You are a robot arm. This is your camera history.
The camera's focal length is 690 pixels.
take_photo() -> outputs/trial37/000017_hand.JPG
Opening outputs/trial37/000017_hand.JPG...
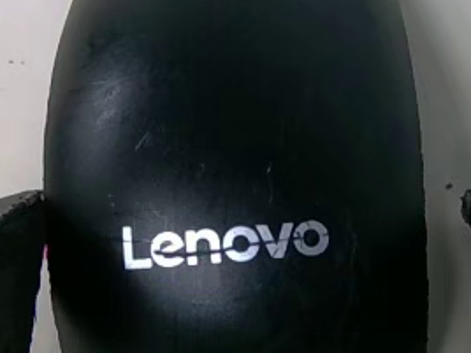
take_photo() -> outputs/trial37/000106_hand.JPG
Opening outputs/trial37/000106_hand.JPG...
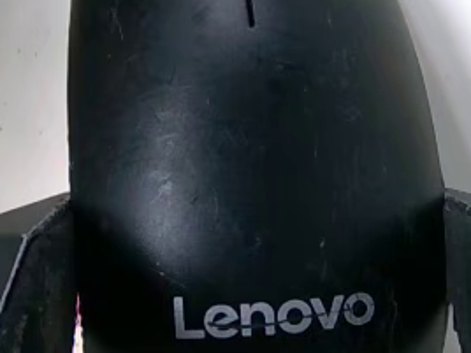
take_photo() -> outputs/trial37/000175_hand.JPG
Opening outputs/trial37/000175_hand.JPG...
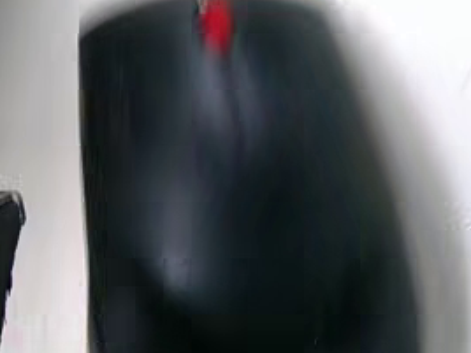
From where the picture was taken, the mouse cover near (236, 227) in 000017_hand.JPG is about 8.6 cm away.
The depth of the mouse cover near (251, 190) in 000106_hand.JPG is 8.7 cm.
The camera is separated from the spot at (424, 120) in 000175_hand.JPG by 16.8 cm.
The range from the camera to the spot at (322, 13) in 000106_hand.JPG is 10.5 cm.
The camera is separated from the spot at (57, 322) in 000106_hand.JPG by 7.9 cm.
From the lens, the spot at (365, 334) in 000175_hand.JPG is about 11.8 cm away.
